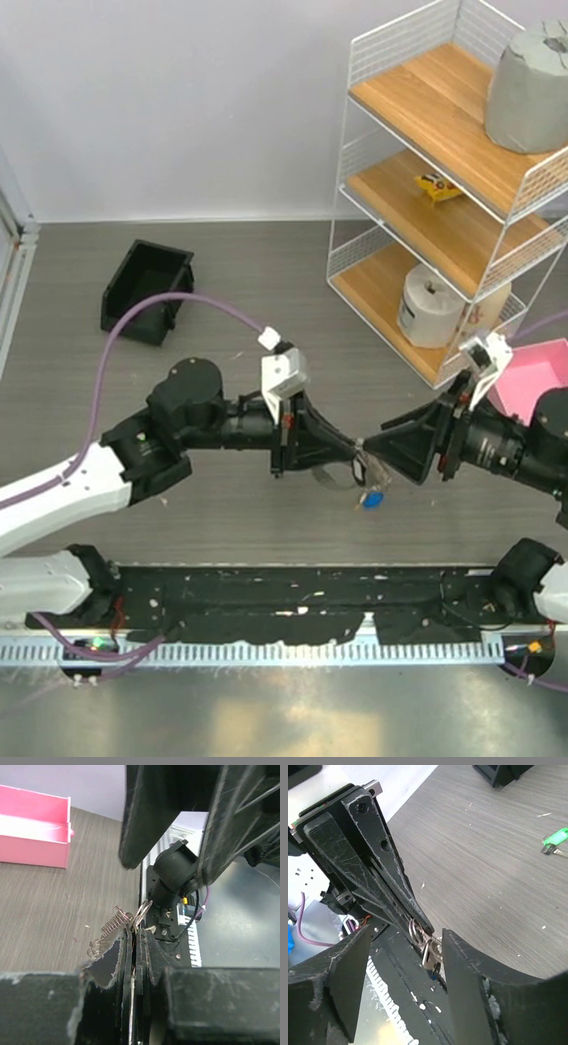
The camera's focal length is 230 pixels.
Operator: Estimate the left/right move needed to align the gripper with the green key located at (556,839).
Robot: right 275 millimeters
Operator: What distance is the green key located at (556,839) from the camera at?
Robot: 422 millimeters
